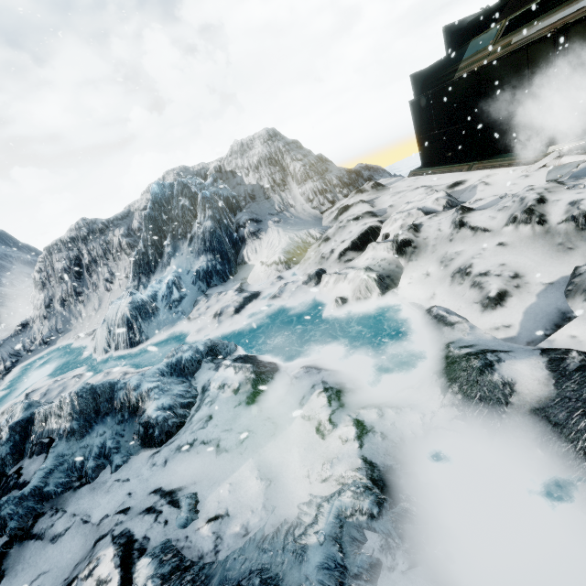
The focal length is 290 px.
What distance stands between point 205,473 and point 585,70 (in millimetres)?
11564

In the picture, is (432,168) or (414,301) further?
(432,168)

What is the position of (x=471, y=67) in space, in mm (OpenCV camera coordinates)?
(5883, -7456, 9680)

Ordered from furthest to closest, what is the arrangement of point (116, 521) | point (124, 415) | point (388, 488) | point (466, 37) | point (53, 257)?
1. point (53, 257)
2. point (466, 37)
3. point (124, 415)
4. point (116, 521)
5. point (388, 488)

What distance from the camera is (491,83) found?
8945mm

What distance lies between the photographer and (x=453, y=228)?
21.5 ft

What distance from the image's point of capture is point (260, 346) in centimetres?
757

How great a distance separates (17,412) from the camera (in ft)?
20.7

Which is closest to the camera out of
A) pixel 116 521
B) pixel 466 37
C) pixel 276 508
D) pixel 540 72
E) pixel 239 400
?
pixel 276 508

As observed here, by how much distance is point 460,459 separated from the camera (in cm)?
344

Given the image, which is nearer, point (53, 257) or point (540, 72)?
point (540, 72)

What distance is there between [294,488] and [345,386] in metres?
1.68

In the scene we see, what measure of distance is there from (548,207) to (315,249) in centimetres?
686

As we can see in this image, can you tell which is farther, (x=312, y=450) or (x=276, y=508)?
(x=312, y=450)

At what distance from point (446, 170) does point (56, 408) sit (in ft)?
45.0

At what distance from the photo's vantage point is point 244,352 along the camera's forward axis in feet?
23.9

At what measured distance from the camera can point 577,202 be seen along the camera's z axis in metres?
4.82

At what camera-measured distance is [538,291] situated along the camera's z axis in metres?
4.58

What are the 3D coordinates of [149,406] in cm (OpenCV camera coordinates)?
(-274, 218, 560)

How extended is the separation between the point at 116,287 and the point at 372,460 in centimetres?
1701

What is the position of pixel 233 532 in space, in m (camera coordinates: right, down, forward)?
(-0.69, 2.76, 3.38)

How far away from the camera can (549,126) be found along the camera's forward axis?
8000 mm

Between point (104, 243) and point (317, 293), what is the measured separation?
1524cm
